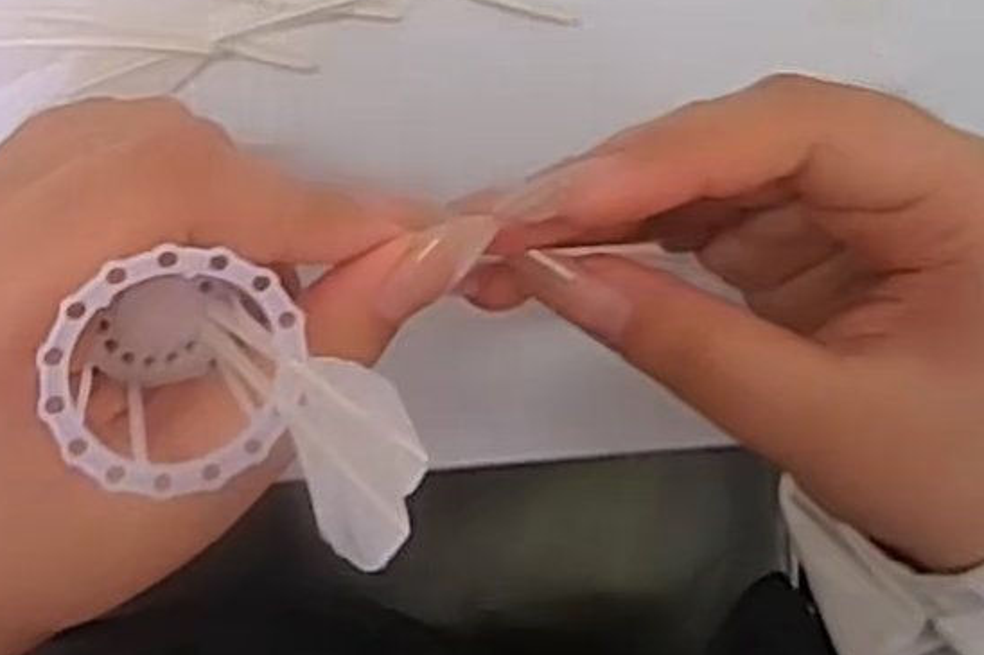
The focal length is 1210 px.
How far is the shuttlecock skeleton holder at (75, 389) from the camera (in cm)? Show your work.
Edges: (37, 357), (306, 357)
Actual size ≈ 4.4 cm
Apparent size = 306 − 37 = 269 px
Distance = focal length × actual size ÷ apparent size = 1210 × 4.4 ÷ 269 = 19.8 cm
